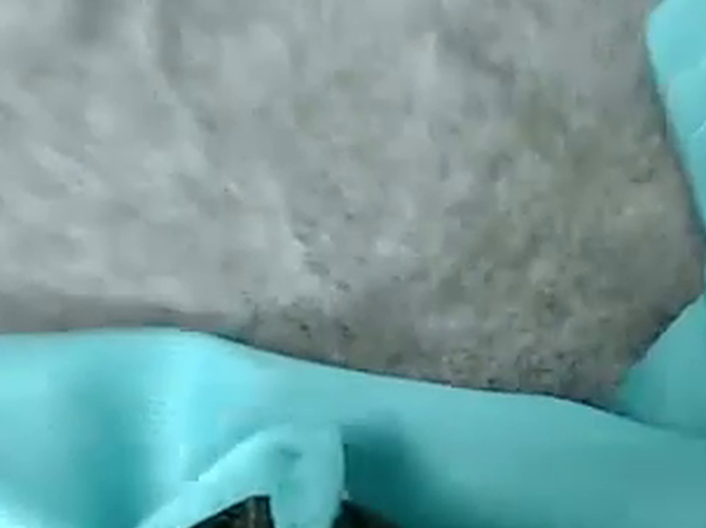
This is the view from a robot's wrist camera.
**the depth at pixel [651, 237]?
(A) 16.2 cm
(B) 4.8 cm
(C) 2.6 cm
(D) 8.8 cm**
(A) 16.2 cm

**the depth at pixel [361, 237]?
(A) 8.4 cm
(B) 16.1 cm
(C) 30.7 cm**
(B) 16.1 cm

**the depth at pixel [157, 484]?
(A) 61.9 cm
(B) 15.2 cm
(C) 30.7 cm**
(B) 15.2 cm

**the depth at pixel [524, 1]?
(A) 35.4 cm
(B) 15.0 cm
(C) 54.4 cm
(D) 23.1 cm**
(B) 15.0 cm

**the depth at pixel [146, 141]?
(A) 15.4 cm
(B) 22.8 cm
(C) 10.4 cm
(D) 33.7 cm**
(A) 15.4 cm

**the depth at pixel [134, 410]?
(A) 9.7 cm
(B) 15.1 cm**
(B) 15.1 cm

